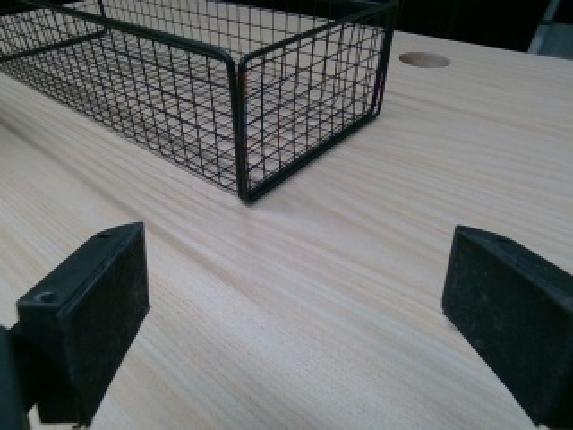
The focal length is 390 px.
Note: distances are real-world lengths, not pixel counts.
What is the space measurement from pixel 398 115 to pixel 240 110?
0.166 m

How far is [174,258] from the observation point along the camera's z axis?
0.585 ft

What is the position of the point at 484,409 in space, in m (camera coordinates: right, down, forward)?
(0.064, 0.064, 0.132)

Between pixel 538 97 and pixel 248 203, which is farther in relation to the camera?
pixel 538 97

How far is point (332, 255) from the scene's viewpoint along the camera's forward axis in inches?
7.25

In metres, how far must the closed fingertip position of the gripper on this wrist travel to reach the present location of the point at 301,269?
0.066

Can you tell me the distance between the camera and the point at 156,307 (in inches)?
6.18

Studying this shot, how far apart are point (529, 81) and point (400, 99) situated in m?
0.129

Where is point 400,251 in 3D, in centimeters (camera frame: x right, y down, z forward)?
(5.3, 1.7, 18.7)

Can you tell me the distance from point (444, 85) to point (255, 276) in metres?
0.271

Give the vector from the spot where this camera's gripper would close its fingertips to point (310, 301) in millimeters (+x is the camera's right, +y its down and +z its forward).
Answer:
(9, 30, 50)

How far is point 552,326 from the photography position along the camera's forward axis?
64 millimetres

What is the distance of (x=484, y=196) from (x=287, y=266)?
0.123 metres

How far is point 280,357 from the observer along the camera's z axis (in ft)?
0.469

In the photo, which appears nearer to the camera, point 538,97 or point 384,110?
point 384,110

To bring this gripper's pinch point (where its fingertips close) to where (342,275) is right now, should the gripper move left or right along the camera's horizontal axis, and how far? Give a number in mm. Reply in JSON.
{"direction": "right", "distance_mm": 24}

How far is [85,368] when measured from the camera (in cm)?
5.9

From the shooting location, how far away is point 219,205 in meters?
0.210

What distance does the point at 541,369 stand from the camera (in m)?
0.067

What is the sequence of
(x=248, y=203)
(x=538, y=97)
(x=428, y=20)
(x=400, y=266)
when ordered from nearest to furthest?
(x=400, y=266), (x=248, y=203), (x=538, y=97), (x=428, y=20)

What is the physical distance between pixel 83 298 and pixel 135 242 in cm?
2.3

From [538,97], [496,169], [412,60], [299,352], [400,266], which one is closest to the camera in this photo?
[299,352]

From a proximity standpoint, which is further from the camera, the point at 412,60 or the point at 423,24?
the point at 423,24

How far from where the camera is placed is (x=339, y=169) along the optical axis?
241 mm

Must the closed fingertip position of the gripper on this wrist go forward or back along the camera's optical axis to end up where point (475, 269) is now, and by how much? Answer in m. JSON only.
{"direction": "back", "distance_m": 0.030}

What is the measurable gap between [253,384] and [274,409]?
11 mm

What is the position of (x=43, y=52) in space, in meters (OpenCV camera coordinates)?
(-0.251, -0.168, 0.382)
